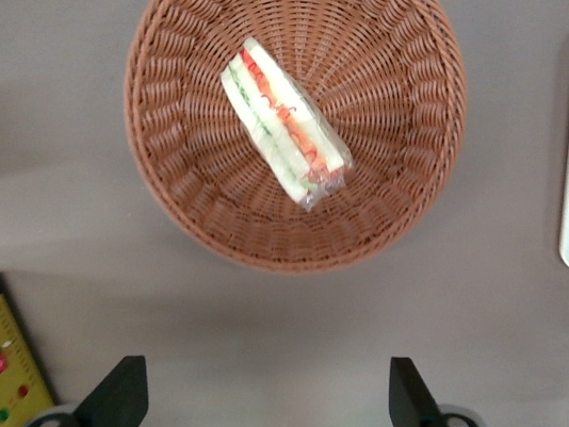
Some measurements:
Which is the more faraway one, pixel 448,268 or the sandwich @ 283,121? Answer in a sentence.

Given pixel 448,268 and the sandwich @ 283,121, the farther one from the lens is pixel 448,268.

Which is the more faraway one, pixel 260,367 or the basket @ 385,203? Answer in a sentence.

Given pixel 260,367 and the basket @ 385,203, the farther one from the lens is pixel 260,367.

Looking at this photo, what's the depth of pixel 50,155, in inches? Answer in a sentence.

From where the picture was taken, pixel 50,155 is about 17.2 in away.

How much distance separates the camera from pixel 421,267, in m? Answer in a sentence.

The depth of pixel 421,267 is 0.464 m.

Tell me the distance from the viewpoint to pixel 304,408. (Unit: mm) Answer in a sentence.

Looking through the camera, pixel 304,408 is about 548 mm away.

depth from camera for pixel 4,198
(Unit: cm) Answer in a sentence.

From where the picture was taken, pixel 4,198 is about 45.7 cm away.

